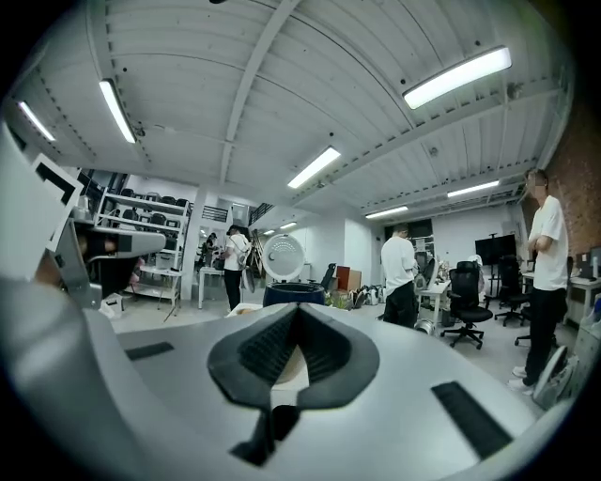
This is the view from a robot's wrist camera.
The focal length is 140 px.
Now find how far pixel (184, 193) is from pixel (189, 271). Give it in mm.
3696 millimeters.
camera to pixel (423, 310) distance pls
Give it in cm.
258.4 centimeters.
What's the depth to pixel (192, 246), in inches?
105.7 inches.
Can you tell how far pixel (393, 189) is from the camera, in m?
2.995 meters.
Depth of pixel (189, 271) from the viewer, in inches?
101.2 inches.
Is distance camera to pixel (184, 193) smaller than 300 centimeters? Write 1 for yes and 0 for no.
0
